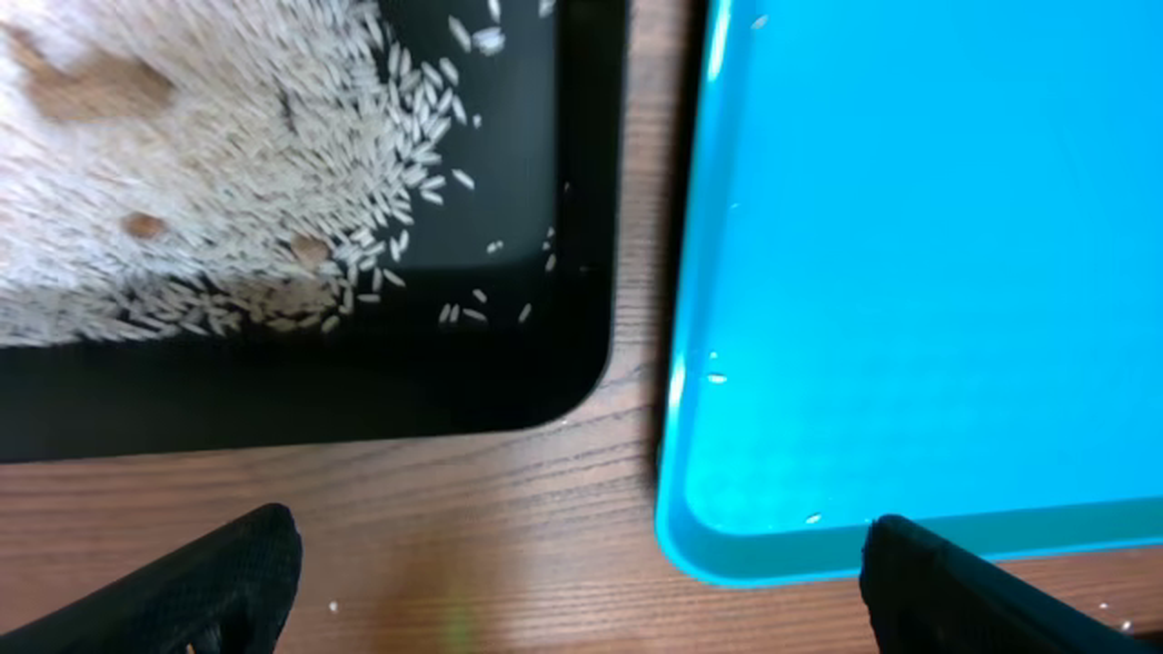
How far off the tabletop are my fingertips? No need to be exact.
10 cm

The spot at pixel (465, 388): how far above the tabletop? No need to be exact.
2 cm

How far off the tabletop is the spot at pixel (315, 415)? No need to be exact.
3 cm

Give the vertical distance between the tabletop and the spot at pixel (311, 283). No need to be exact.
0 cm

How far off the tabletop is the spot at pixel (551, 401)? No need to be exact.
3 cm

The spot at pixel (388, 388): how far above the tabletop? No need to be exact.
2 cm

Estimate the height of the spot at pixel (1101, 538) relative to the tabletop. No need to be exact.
2 cm

